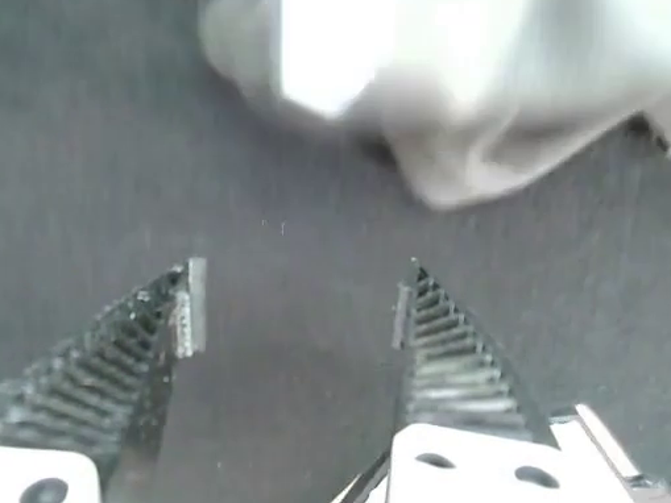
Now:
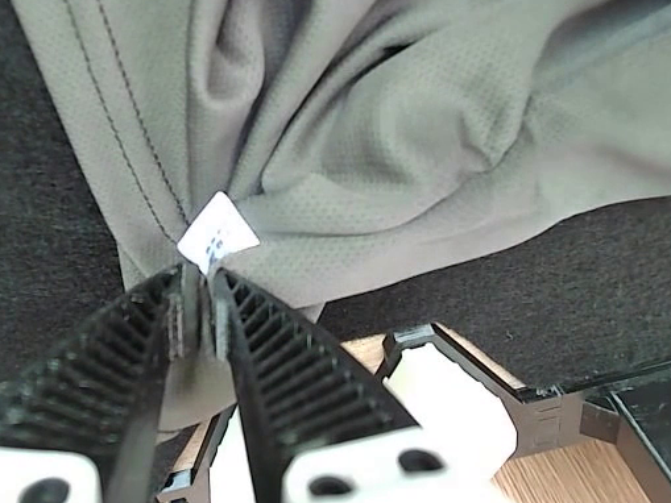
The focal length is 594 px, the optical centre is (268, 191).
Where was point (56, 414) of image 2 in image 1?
on the gripper
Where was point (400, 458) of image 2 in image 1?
on the gripper
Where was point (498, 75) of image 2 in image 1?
out of view
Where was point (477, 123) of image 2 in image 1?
out of view
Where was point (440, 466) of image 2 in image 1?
on the gripper
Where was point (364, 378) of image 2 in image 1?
on the gripper
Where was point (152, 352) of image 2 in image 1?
on the gripper
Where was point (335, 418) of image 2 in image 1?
on the gripper
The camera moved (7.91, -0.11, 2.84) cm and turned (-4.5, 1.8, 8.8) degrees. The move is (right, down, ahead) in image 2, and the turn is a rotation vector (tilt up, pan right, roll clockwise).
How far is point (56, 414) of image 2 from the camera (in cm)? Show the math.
Match in image 1: it moves with the camera, so can't triangulate
Depth ~ 8.7 cm
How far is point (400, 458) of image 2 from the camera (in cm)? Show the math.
Match in image 1: it moves with the camera, so can't triangulate
Depth ~ 7.8 cm
